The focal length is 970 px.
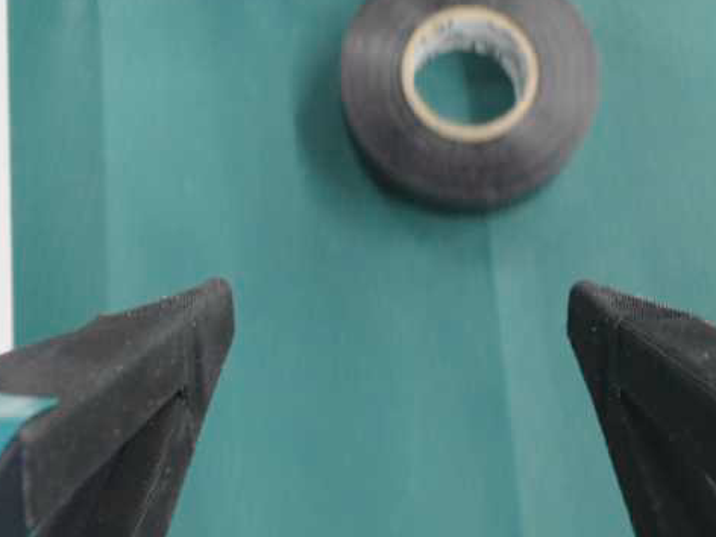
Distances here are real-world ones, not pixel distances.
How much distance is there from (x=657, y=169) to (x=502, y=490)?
10.1cm

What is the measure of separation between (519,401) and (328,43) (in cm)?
11.6

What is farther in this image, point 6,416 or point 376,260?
point 376,260

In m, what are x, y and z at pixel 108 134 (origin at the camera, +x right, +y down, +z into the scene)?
(-0.071, -0.038, 0.275)

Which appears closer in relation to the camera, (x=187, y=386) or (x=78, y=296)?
(x=187, y=386)

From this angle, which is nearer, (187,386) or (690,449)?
(690,449)

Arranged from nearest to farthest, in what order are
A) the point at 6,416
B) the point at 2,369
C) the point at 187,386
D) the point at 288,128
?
1. the point at 6,416
2. the point at 2,369
3. the point at 187,386
4. the point at 288,128

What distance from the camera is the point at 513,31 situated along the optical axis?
264mm

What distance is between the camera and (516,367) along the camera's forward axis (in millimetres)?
261

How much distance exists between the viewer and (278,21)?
28.4 cm

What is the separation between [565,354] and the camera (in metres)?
0.26

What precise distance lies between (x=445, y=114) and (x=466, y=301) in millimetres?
55

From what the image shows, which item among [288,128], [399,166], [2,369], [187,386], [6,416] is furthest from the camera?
[288,128]

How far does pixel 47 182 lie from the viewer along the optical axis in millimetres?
271

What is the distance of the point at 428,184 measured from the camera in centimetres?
25.5

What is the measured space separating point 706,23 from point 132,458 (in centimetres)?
22.3

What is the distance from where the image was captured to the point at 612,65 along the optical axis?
28.2 centimetres

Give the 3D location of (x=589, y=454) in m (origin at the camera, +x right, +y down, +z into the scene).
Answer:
(0.062, 0.049, 0.256)

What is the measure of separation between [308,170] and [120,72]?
0.204ft

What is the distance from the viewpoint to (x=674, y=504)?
0.13 metres

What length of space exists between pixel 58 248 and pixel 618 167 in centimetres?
15.9

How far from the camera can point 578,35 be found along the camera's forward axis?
0.26 metres

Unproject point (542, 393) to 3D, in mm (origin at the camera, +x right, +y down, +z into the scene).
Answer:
(50, 34, 260)
